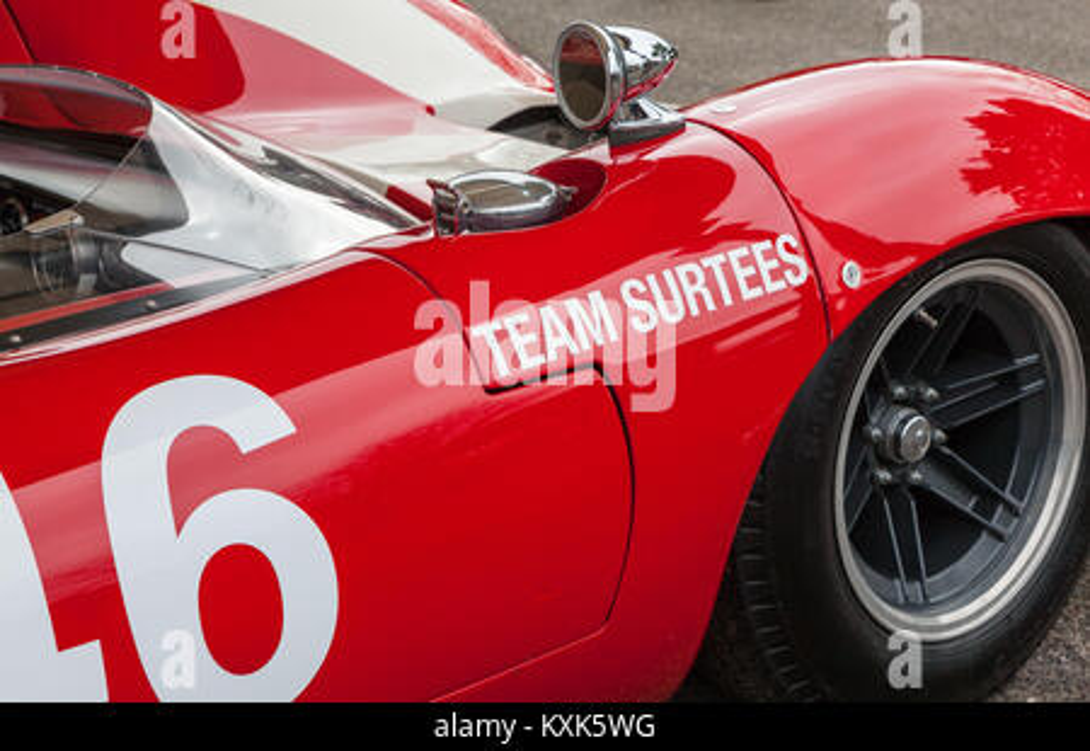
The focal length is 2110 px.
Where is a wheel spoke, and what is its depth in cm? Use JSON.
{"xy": [907, 546], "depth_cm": 214.8}
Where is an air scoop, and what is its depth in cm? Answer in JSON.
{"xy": [497, 202], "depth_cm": 187.2}
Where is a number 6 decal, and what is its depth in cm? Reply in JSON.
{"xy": [207, 534], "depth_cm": 163.7}
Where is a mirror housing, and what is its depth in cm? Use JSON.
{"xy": [614, 81], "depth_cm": 198.1}
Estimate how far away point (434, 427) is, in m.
1.734
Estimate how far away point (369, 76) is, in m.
2.862
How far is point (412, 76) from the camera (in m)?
2.865
